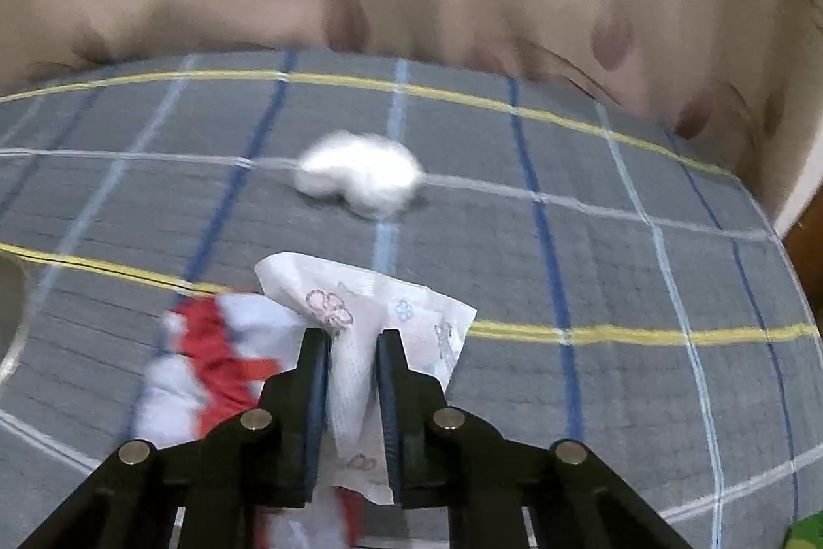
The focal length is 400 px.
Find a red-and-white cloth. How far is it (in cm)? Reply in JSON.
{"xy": [208, 370], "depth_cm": 14.8}
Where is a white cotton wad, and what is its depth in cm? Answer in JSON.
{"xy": [358, 174], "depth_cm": 23.2}
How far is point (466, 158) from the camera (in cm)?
28.5
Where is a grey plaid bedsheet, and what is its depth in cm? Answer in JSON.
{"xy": [648, 265], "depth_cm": 22.6}
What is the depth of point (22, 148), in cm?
29.2
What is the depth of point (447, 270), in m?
0.220
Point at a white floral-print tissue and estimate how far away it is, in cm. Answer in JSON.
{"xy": [374, 317], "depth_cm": 12.8}
